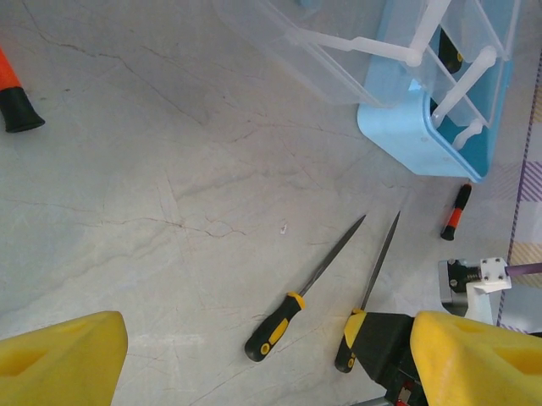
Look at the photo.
what move, relative to the hand itself, reaches the black-and-orange-handled screwdriver at pixel (266, 336)
(A) left 0.0 inches, down 4.9 inches, forward 4.4 inches (B) left 0.0 inches, up 4.9 inches, forward 4.4 inches
Answer:
(A) left 0.0 inches, down 4.9 inches, forward 4.4 inches
